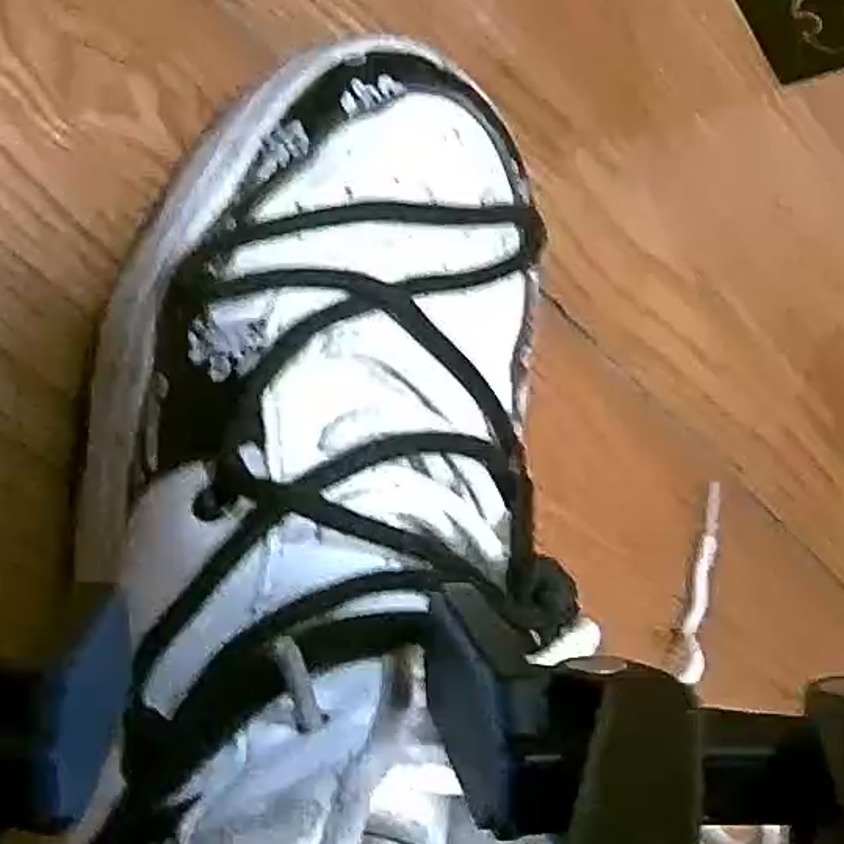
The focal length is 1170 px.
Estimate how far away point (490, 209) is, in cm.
25.0
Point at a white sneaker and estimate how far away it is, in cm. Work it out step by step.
Position in the image: (324, 307)
Edge pixels: (80, 496), (524, 475)
Size in the image = √((524 - 80)² + (496 - 475)²) = 444 px
Actual size ≈ 9.0 cm
Distance from the camera = focal length × actual size / size in the image = 1170 × 9.0 / 444 = 23.7 cm
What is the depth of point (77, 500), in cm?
25.3
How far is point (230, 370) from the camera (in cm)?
21.4
